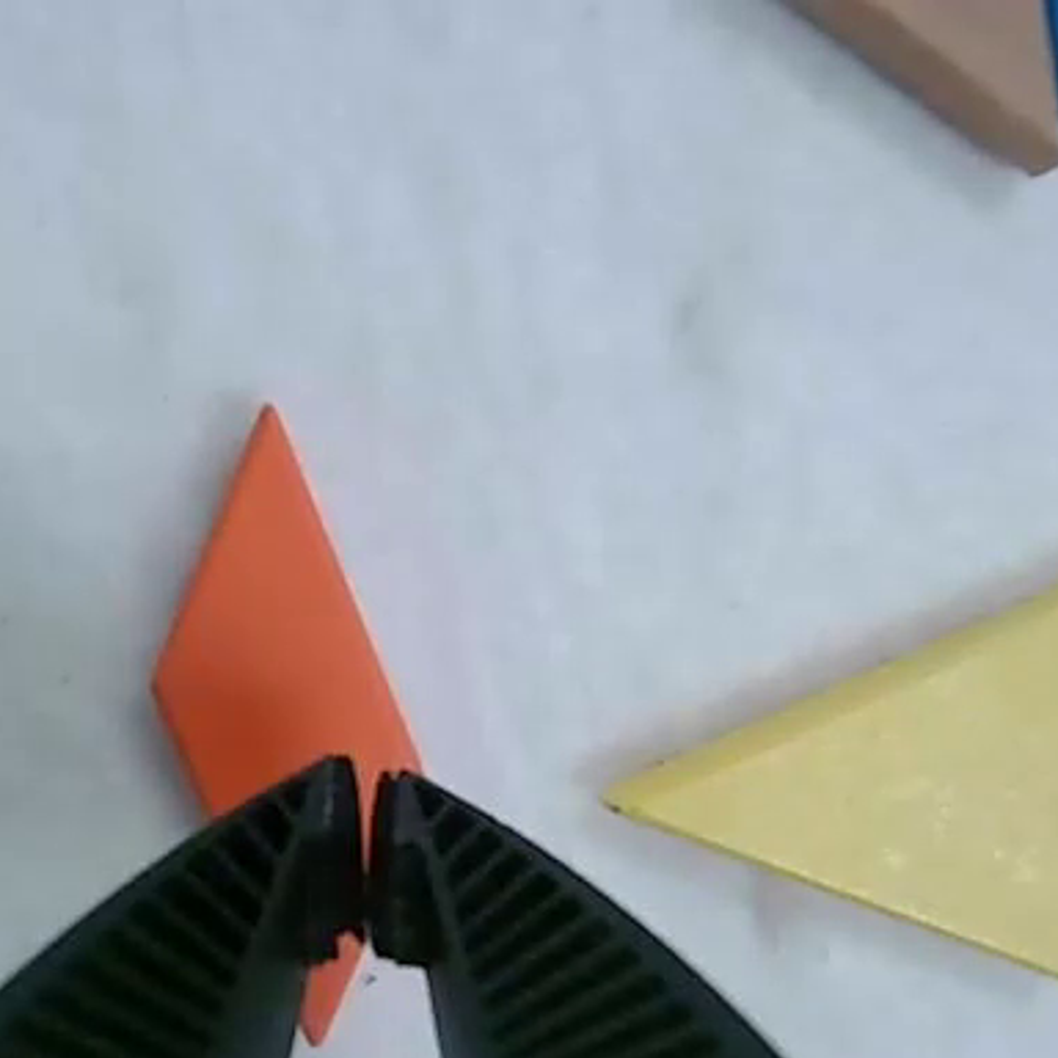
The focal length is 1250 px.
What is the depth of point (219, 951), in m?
0.10
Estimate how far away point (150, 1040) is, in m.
0.09
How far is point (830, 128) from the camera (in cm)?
15.4
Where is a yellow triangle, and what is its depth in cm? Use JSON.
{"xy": [1012, 772], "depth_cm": 16.1}
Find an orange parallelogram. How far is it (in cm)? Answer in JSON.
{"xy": [271, 624], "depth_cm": 15.1}
